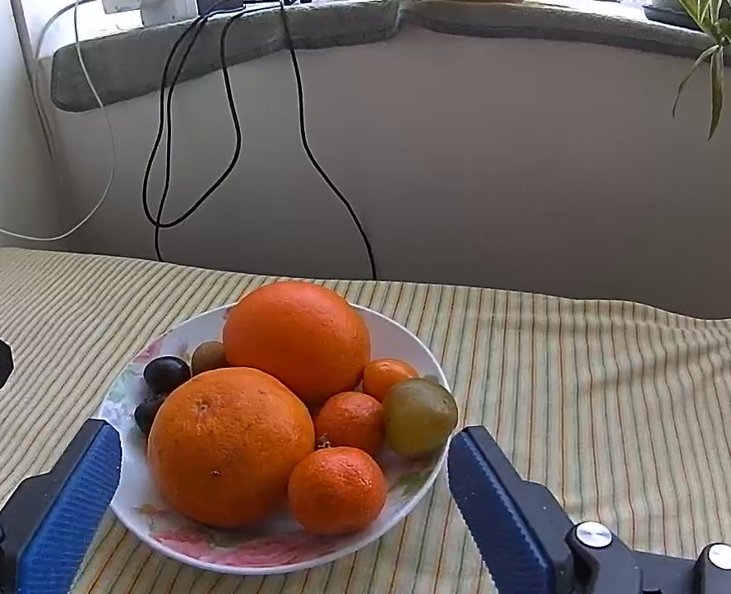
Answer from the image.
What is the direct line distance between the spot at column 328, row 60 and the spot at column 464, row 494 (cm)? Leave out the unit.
41.5
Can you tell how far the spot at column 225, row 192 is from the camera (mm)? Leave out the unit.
513
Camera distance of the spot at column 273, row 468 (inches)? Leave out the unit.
7.4
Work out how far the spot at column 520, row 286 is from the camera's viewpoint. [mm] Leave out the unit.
513
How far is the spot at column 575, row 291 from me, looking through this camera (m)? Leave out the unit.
0.502
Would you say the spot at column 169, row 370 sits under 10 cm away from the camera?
no
